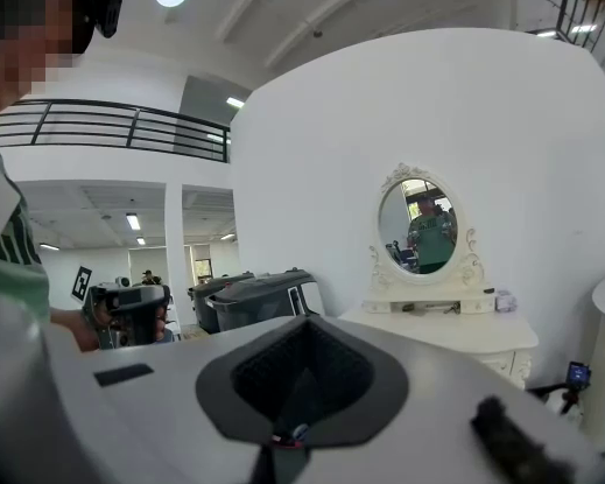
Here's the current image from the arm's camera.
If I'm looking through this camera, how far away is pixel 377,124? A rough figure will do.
About 39 in from the camera.
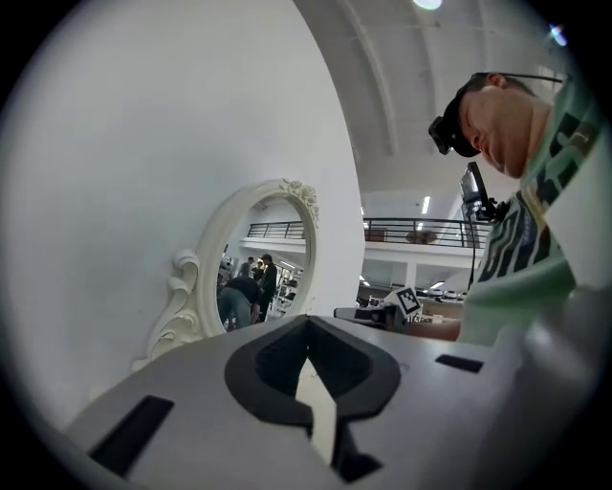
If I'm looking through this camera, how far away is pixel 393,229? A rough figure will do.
About 152 in from the camera.
